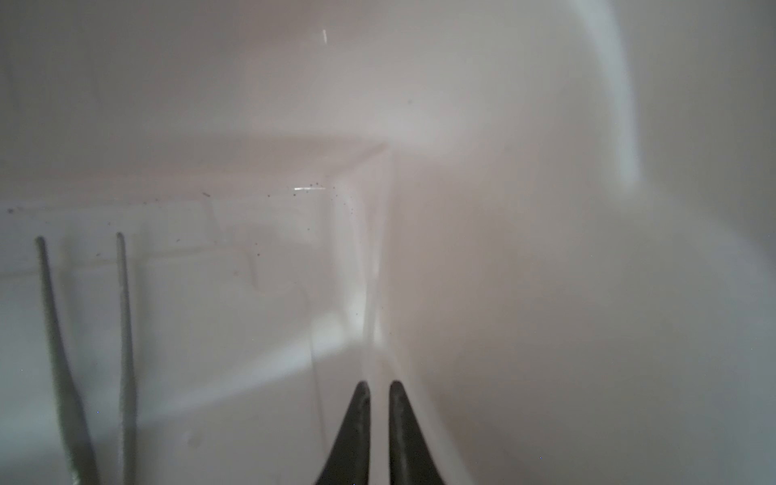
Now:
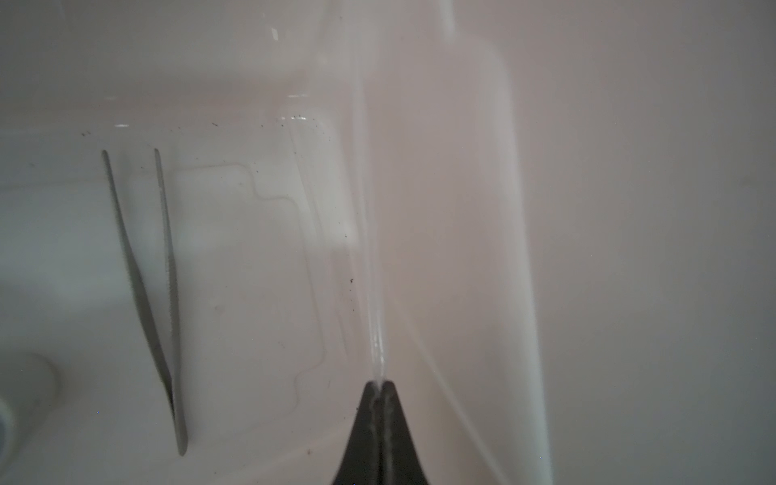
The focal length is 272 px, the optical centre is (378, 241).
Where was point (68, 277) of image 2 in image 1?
out of view
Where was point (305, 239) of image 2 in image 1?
[314, 338]
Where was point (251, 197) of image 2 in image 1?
[248, 288]
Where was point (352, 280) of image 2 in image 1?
[368, 384]
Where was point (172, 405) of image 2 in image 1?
out of view
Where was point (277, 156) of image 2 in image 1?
[286, 234]
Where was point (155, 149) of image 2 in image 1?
[119, 230]
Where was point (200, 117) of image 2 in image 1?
[187, 186]
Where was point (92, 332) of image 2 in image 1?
out of view
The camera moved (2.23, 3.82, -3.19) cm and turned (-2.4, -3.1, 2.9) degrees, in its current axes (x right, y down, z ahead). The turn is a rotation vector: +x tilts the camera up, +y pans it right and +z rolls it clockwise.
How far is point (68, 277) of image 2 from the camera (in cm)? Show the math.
Same point in image 1: out of view, so can't triangulate
Depth ≈ 12.2 cm
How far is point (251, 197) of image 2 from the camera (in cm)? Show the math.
Same point in image 1: (248, 288)
Lens distortion: small
With the camera's turn undone = (248, 288) rotated by (2.4, 3.1, -2.9) degrees = (269, 281)
Shift in y = 281 - 197 = 84 px
Pixels from centre = 281 - 241 = 40 px
Depth = (focal length × move down - pixels from centre × move ahead) / shift = (272 × 3.82 - 40 × (-3.19)) / 84 = (1039.04 - (-127.6)) / 84 = 1166.64 / 84 = 13.9 cm
